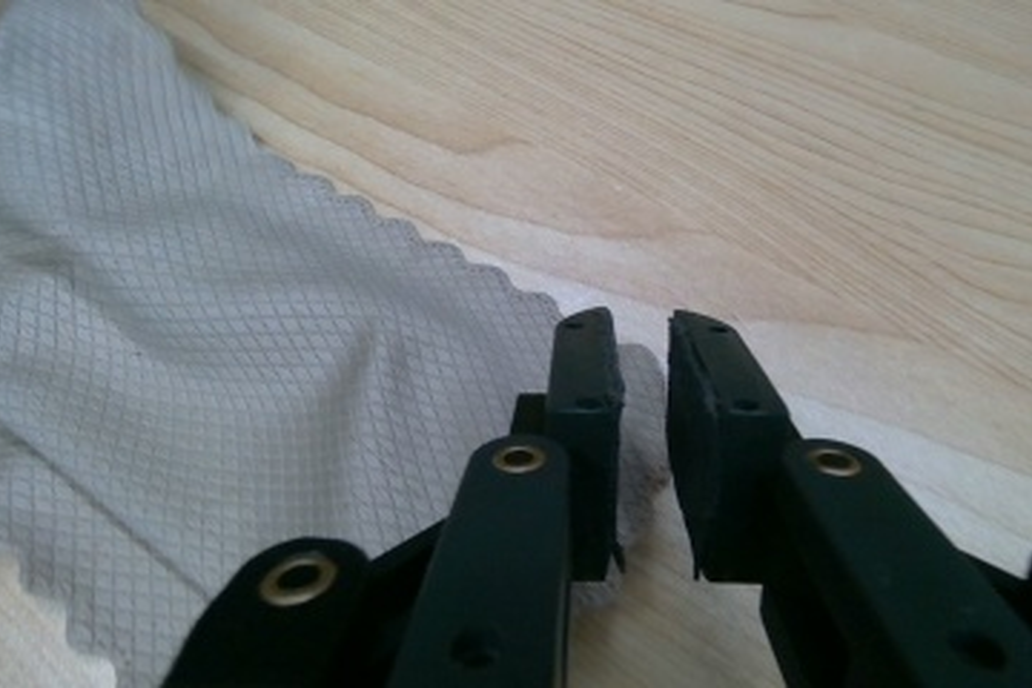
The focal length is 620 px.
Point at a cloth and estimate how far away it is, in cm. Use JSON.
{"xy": [259, 359], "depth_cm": 12.6}
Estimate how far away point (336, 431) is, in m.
0.115
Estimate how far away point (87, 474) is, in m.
0.109
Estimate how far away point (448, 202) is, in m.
0.158
